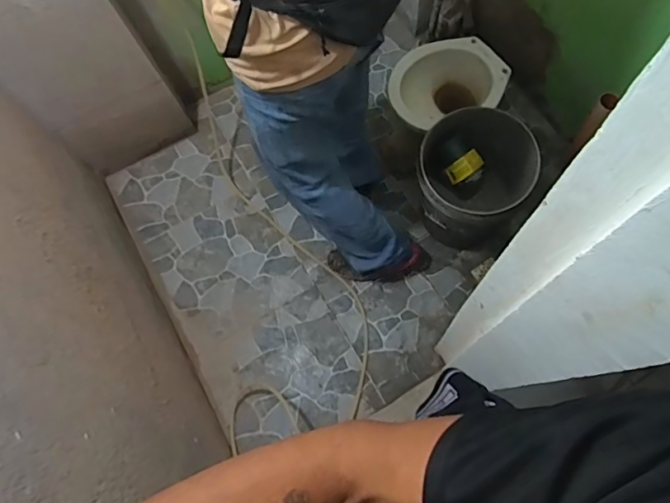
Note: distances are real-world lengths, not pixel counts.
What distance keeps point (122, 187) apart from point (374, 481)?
5.023 feet

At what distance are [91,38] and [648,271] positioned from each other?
1.290 m

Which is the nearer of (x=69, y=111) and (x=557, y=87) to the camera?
(x=69, y=111)

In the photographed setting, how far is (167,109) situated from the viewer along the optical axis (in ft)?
4.877

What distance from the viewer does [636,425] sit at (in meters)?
0.221

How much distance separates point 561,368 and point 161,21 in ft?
4.408

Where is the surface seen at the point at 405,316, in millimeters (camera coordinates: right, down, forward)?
(212, 187, 1453)

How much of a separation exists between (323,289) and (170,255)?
1.572 ft

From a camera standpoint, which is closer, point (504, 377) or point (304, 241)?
point (504, 377)

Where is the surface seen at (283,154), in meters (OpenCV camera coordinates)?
(-0.103, -0.203, 1.012)

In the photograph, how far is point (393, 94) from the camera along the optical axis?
4.524 ft

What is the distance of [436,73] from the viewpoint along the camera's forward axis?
4.954ft

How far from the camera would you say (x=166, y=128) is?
5.125 ft

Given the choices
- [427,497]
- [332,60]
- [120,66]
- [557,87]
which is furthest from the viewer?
[557,87]

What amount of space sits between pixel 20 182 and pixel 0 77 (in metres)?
0.309

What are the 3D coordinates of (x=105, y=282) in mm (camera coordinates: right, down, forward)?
(-517, 64, 1186)

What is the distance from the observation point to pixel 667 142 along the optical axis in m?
0.257

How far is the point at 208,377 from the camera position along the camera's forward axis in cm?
145.2

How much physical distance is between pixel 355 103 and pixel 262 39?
1.799 ft

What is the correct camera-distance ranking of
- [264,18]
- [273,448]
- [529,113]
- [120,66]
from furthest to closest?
[529,113] > [120,66] > [264,18] > [273,448]

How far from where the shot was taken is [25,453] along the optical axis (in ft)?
2.201

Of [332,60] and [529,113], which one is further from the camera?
[529,113]

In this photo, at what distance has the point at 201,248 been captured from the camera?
1.560m
